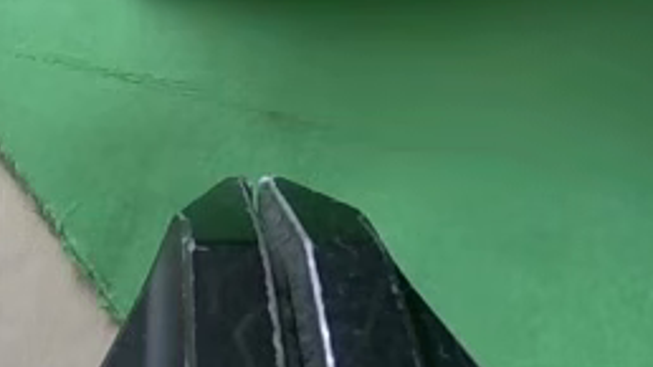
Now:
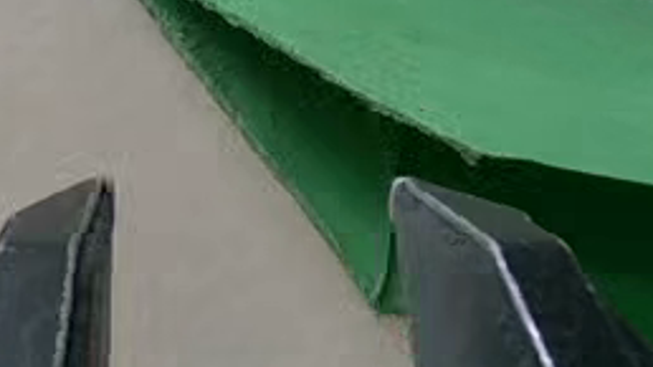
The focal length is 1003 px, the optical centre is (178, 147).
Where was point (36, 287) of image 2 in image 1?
on the gripper
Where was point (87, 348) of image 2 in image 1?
on the gripper
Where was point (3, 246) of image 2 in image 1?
on the gripper
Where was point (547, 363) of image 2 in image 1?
on the gripper
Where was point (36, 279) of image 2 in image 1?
on the gripper
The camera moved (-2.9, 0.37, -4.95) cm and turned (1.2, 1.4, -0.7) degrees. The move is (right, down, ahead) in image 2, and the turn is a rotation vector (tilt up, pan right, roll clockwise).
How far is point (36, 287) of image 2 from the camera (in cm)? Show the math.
Match in image 1: it moves with the camera, so can't triangulate
Depth ≈ 7.3 cm
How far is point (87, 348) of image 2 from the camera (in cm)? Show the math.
Match in image 1: it moves with the camera, so can't triangulate
Depth ≈ 6.9 cm
